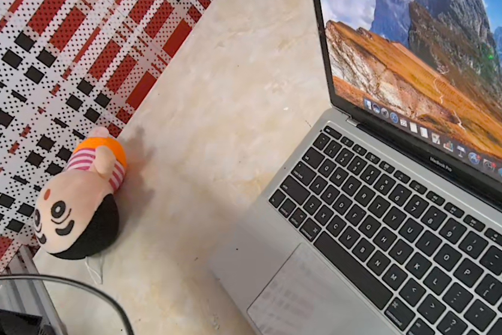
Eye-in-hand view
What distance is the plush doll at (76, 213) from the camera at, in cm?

51.6 cm

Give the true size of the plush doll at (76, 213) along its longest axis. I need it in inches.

6.7 in

